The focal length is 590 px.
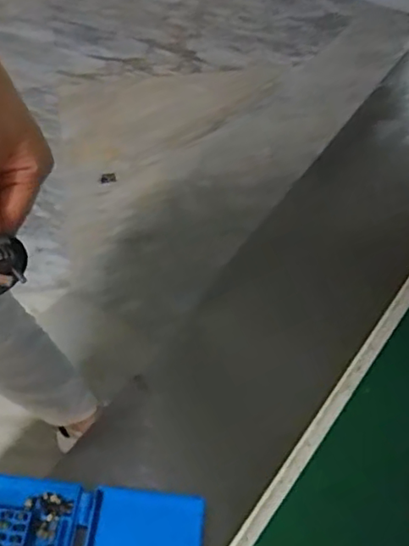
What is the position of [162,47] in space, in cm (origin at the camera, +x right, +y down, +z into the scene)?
(-14.0, -73.8, 191.6)

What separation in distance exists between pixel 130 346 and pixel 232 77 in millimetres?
1024

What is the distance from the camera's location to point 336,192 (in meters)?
0.50

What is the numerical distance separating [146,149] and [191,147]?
136 millimetres

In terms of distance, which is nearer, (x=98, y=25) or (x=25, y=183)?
(x=25, y=183)

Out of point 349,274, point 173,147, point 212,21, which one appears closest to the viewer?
point 349,274

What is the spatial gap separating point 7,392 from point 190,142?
1.10 m

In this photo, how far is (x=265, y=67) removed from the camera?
1922 millimetres

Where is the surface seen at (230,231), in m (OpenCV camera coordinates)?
(0.070, -0.111, 1.598)

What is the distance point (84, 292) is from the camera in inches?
53.41

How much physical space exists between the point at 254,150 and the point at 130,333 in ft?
2.76

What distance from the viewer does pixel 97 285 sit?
4.459 ft

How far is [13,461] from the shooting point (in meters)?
1.04

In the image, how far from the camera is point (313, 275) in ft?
1.52

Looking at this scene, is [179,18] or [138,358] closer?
[138,358]

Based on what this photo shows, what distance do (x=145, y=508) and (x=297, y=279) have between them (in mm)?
216

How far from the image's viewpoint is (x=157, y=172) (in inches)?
64.92

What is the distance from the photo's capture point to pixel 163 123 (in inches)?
70.84

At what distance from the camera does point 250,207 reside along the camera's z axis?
66.91 inches

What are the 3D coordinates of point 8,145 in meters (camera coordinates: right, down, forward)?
(-0.107, -0.070, 0.315)

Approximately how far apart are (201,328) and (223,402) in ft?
0.21

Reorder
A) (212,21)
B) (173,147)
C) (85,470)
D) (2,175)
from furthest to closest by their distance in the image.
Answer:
(212,21) → (173,147) → (85,470) → (2,175)

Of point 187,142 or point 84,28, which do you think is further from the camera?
point 84,28
